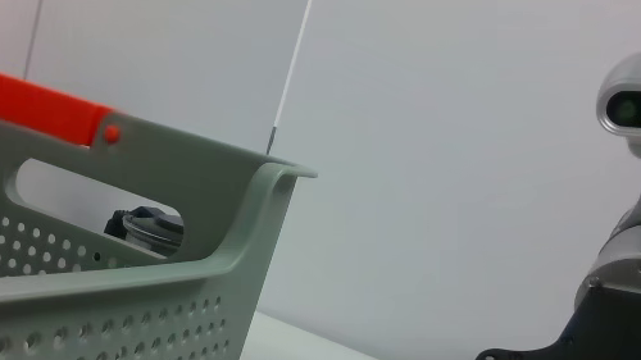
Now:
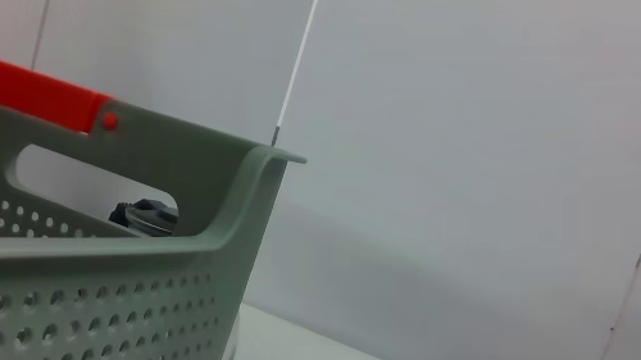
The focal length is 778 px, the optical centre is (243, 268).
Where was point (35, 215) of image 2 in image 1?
[36, 232]
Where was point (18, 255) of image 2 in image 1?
[18, 297]
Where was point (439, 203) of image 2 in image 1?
[447, 203]
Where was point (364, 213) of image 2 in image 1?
[371, 215]
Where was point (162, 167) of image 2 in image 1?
[166, 181]
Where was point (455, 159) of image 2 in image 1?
[463, 159]
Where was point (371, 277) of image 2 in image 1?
[379, 280]
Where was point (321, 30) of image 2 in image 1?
[324, 29]
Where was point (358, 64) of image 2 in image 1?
[362, 64]
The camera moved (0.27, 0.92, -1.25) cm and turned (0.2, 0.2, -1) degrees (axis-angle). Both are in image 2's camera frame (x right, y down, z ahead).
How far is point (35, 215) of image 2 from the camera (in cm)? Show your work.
In image 1: (36, 232)
Lens distortion: small
With the camera's turn undone = (36, 232) rotated by (-0.2, -0.2, 1) degrees = (34, 231)
Disparity in y = 231 - 215 = 16 px
Pixels from centre = 231 - 268 = -37 px
Depth = (focal length * move down - pixels from centre * move ahead) / disparity = (778 * 0.92 - (-37) * (-1.25)) / 16 = (715.76 - 46.25) / 16 = 669.51 / 16 = 41.8 cm
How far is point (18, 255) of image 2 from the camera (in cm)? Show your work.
In image 1: (18, 297)
Lens distortion: small
With the camera's turn undone = (18, 297) rotated by (-0.2, -0.2, 1) degrees = (15, 296)
Disparity in y = 296 - 255 = 41 px
Pixels from centre = 296 - 268 = 28 px
Depth = (focal length * move down - pixels from centre * move ahead) / disparity = (778 * 0.92 - 28 * (-1.25)) / 41 = (715.76 - (-35)) / 41 = 750.76 / 41 = 18.3 cm
